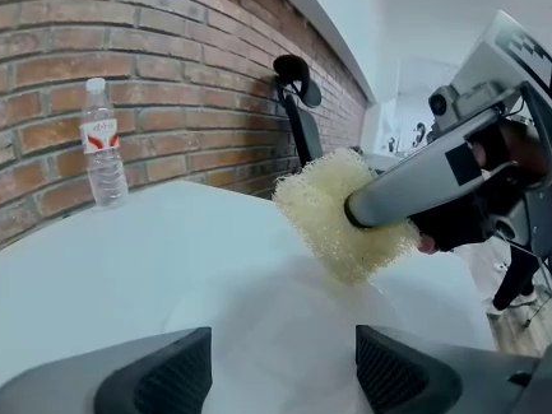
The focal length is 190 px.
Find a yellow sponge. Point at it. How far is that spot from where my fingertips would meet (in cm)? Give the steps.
Where the fingertips would meet: pixel (299, 324), depth ~ 11.0 cm
Yellow sponge: pixel (341, 217), depth ~ 11.5 cm
Ahead = object depth - fingertip depth = 11.5 - 11.0 = 0.5 cm
Right of the fingertips ~ 2.5 cm
Down from the fingertips ~ -6.5 cm
Straight-line distance = sqrt(ahead**2 + right**2 + down**2) = sqrt(0.5**2 + 2.5**2 + (-6.5)**2) = 7.0 cm
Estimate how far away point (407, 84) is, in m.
2.97
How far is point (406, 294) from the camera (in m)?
0.16
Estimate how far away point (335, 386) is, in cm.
9.5
